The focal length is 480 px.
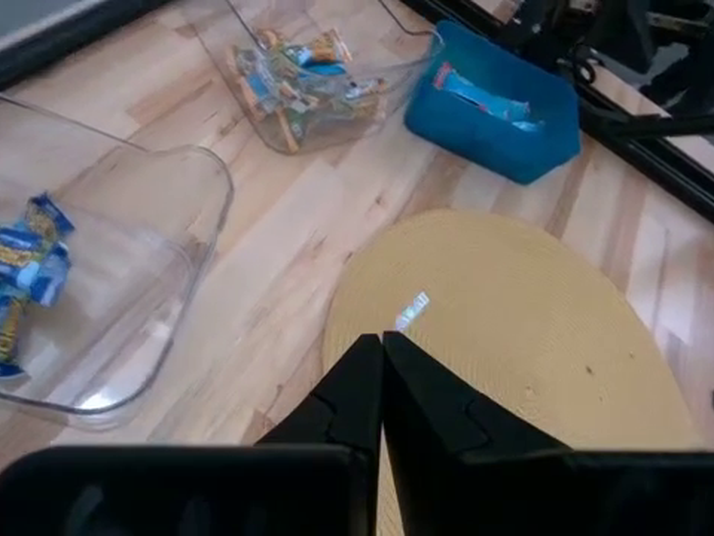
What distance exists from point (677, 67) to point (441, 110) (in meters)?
0.217

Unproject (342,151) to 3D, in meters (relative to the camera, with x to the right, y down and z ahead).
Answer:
(-0.015, -0.117, 0.486)

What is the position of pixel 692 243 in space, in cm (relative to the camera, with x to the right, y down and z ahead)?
(43.2, -3.2, 63.3)

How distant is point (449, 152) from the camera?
54.3 centimetres

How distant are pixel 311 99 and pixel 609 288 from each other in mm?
371

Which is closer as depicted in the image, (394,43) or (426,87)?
(426,87)

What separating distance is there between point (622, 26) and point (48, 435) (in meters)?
0.539

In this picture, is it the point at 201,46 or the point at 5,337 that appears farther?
the point at 201,46

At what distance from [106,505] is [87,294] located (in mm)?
345

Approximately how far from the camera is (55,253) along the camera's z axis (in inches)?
11.15

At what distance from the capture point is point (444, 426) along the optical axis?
0.065 metres

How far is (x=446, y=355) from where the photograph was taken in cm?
41.5

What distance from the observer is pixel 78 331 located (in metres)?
0.320

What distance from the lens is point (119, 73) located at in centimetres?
43.3

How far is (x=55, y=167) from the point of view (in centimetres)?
36.9

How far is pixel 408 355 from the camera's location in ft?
0.302

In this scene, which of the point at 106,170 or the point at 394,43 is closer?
the point at 106,170

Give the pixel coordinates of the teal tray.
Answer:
(493,103)
